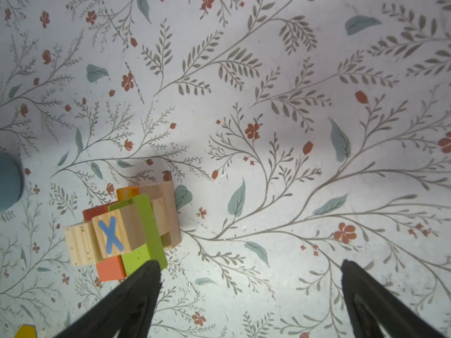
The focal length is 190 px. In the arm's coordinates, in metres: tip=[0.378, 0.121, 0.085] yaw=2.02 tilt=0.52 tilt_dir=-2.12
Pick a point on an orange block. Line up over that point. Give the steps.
Orange block: pixel (111, 270)
Going straight down, the gripper lands at: (274, 224)
Offset right in the picture ≈ -0.130 m
Offset up in the picture ≈ -0.034 m
Picture right, in the arm's axes = (cos(yaw), sin(yaw)) = (cos(2.02), sin(2.02)) = (-0.434, 0.901)
Picture up, in the arm's axes = (-sin(yaw), cos(yaw)) = (-0.901, -0.434)
Move = offset right × picture right + offset up × picture up = -0.130 × (-0.434, 0.901) + (-0.034) × (-0.901, -0.434) = (0.087, -0.102) m
New position = tip + move = (0.378, 0.121) + (0.087, -0.102) = (0.465, 0.019) m
Length of the move = √(0.087² + (-0.102)²) = 0.134 m
Lined up already (within 0.02 m)? 0.134 ≥ 0.02, so no
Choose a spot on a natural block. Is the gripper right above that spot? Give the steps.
Natural block: pixel (83, 245)
Going straight down, the gripper lands at: (274, 224)
Offset right in the picture ≈ -0.136 m
Offset up in the picture ≈ -0.009 m
Picture right, in the arm's axes = (cos(yaw), sin(yaw)) = (cos(2.02), sin(2.02)) = (-0.434, 0.901)
Picture up, in the arm's axes = (-sin(yaw), cos(yaw)) = (-0.901, -0.434)
Move = offset right × picture right + offset up × picture up = -0.136 × (-0.434, 0.901) + (-0.009) × (-0.901, -0.434) = (0.067, -0.119) m
New position = tip + move = (0.378, 0.121) + (0.067, -0.119) = (0.445, 0.002) m
Length of the move = √(0.067² + (-0.119)²) = 0.137 m
Lined up (within 0.02 m)? 0.137 ≥ 0.02, so no
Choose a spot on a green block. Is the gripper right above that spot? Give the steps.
Green block: pixel (148, 251)
Going straight down, the gripper lands at: (274, 224)
Offset right in the picture ≈ -0.090 m
Offset up in the picture ≈ -0.013 m
Picture right, in the arm's axes = (cos(yaw), sin(yaw)) = (cos(2.02), sin(2.02)) = (-0.434, 0.901)
Picture up, in the arm's axes = (-sin(yaw), cos(yaw)) = (-0.901, -0.434)
Move = offset right × picture right + offset up × picture up = -0.090 × (-0.434, 0.901) + (-0.013) × (-0.901, -0.434) = (0.051, -0.075) m
New position = tip + move = (0.378, 0.121) + (0.051, -0.075) = (0.429, 0.046) m
Length of the move = √(0.051² + (-0.075)²) = 0.091 m
Lined up (within 0.02 m)? 0.091 ≥ 0.02, so no
